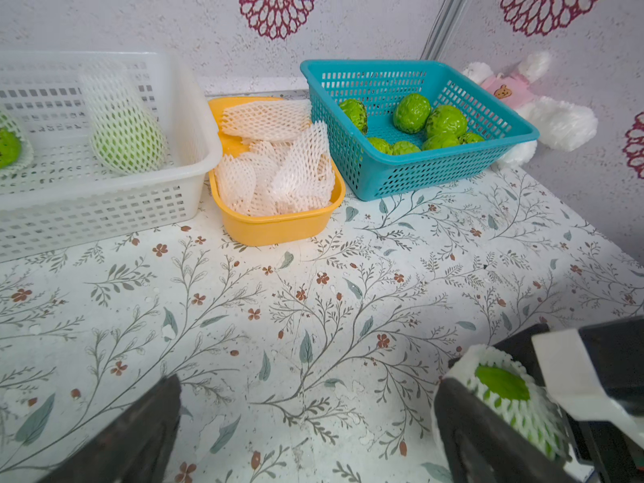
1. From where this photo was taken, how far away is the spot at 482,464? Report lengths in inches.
~2.9 inches.
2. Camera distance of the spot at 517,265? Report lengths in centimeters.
~41.9 centimeters.
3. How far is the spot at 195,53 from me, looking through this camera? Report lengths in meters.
~0.497 meters.
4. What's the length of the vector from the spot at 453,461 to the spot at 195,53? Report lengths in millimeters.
~637 millimeters.
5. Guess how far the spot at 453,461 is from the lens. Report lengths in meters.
~0.086 meters.
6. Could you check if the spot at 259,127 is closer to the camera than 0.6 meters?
Yes.
